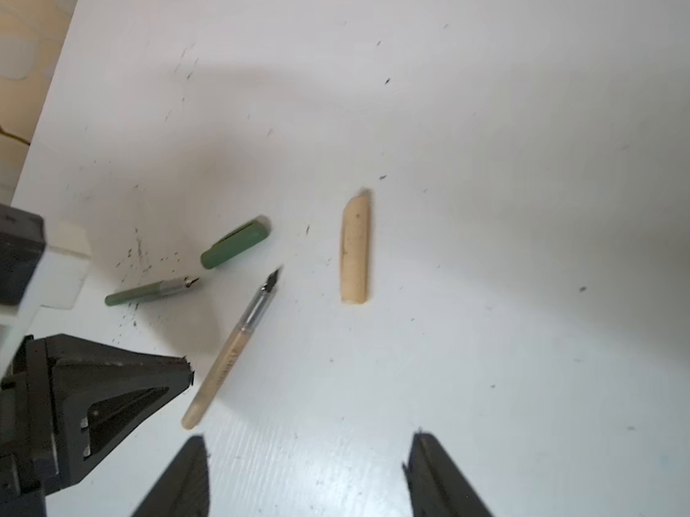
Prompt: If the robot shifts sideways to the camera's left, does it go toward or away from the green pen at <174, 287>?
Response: Toward

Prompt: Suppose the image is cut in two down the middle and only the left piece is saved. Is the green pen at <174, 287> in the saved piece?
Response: Yes

